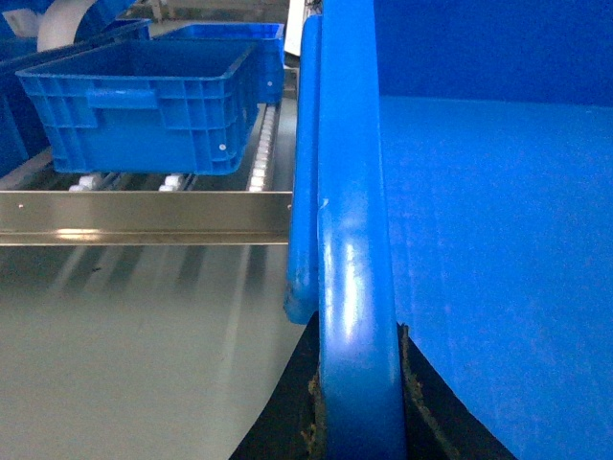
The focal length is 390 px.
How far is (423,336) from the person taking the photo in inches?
9.03

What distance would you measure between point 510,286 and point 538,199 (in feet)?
0.250

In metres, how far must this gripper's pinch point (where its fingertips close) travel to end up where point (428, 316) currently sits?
0.150

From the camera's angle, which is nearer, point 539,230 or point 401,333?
point 401,333

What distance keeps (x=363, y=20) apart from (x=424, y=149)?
0.633ft

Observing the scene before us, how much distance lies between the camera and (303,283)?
86 mm

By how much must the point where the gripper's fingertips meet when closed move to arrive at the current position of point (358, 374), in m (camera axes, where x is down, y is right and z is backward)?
(0.002, -0.001, 0.030)

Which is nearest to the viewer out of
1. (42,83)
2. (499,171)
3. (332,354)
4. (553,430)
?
(332,354)

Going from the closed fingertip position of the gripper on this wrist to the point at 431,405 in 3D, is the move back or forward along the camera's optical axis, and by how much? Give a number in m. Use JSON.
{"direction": "back", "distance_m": 0.032}

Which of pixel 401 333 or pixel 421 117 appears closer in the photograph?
pixel 401 333

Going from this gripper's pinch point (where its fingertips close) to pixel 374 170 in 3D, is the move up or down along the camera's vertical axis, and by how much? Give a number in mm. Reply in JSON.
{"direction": "up", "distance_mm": 39}

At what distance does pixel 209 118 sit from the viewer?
604mm

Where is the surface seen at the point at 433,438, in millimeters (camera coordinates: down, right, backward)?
(34, 20, -65)

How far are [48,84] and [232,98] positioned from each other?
0.275 metres

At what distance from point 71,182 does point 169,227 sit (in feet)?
0.788

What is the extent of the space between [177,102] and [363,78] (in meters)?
0.556

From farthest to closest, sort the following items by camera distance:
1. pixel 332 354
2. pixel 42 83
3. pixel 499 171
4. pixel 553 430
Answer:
pixel 42 83, pixel 499 171, pixel 553 430, pixel 332 354

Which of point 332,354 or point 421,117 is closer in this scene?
point 332,354

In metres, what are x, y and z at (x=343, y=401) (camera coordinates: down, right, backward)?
(0.028, 0.005, -0.067)

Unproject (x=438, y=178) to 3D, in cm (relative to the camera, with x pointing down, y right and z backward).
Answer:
(-4.4, 9.0, -28.4)

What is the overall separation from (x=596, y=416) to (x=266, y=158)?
0.751 m

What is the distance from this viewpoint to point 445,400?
0.226ft

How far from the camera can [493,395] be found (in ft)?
0.716

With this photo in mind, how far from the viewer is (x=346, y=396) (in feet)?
0.223

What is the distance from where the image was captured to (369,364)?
0.071 metres

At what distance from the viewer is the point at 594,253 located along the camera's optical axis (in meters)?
0.264

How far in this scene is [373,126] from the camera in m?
0.095
